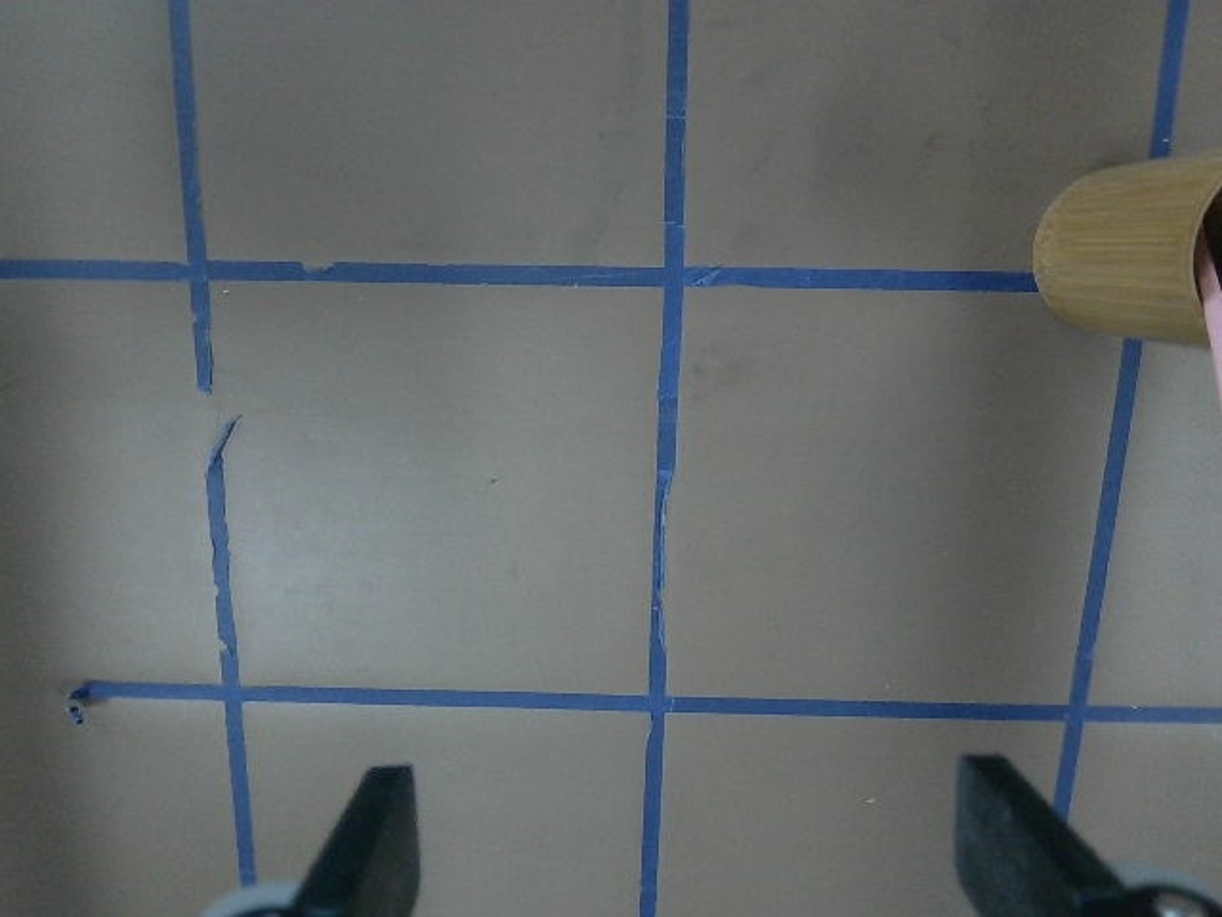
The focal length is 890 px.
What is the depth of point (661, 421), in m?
0.467
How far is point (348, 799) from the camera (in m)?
0.523
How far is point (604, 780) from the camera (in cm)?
51.6
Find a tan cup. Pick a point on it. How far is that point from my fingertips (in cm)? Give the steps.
Where the fingertips would meet: pixel (680, 778), depth ≈ 16.0 cm
Tan cup: pixel (1117, 234), depth ≈ 37.1 cm
Ahead = object depth - fingertip depth = 37.1 - 16.0 = 21.1 cm
Right of the fingertips ≈ 19.9 cm
Down from the fingertips ≈ -15.2 cm
Straight-line distance = sqrt(ahead^2 + right^2 + down^2) = sqrt(21.1^2 + 19.9^2 + (-15.2)^2) = 32.7 cm
